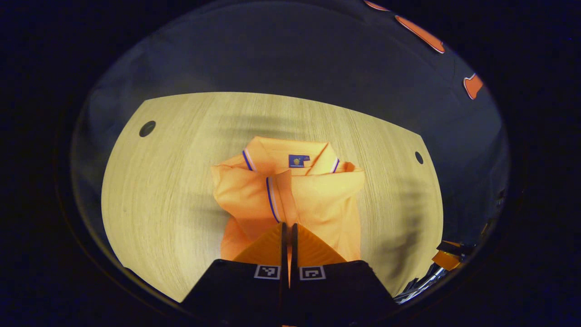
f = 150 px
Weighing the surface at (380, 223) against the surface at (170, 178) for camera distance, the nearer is the surface at (170, 178).
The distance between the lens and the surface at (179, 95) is 0.29 metres.
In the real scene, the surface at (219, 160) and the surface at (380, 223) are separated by 0.34 metres, point to point.
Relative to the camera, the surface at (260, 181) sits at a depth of 0.20 metres.
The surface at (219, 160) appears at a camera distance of 0.23 metres.
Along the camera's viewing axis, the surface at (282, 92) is 0.33 metres out.
